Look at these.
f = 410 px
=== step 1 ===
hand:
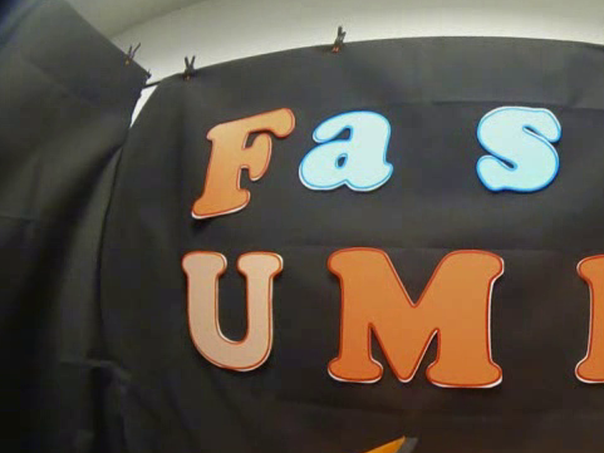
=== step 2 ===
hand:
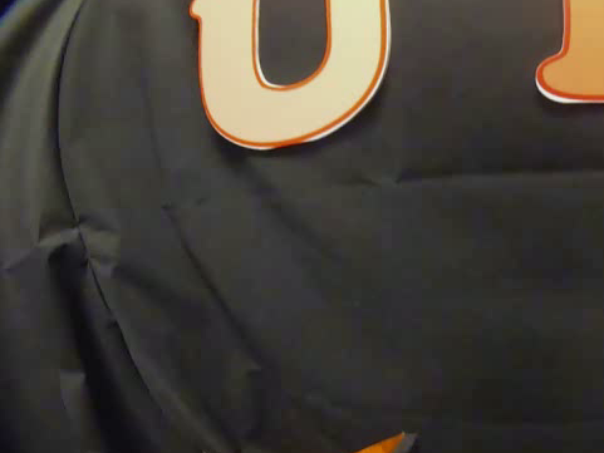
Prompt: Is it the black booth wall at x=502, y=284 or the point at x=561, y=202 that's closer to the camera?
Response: The point at x=561, y=202.

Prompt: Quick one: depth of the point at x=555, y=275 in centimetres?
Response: ~33.7 cm.

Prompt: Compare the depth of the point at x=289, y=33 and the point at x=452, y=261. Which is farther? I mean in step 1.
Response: The point at x=289, y=33.

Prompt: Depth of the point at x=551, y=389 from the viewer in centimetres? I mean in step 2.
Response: ~36.9 cm.

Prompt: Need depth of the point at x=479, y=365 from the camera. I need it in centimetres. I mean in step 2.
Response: ~41.0 cm.

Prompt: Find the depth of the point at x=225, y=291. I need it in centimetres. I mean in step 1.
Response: ~105.4 cm.

